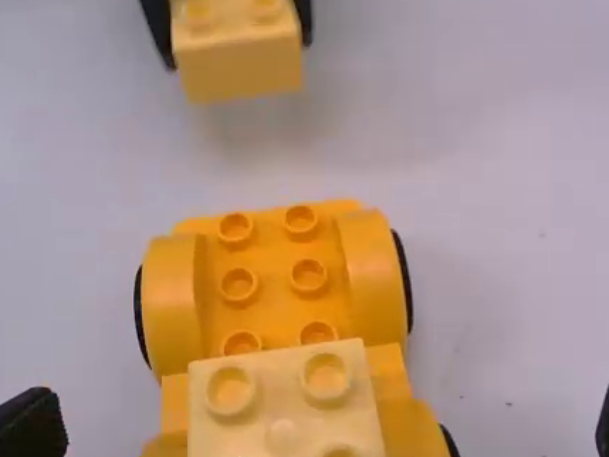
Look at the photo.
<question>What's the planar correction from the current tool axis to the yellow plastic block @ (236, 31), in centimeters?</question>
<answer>2.4 centimeters left and 5.2 centimeters up</answer>
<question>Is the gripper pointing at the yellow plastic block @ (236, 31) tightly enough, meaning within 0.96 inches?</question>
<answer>No</answer>
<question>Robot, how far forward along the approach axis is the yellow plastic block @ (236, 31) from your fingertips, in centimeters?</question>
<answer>7.9 centimeters</answer>
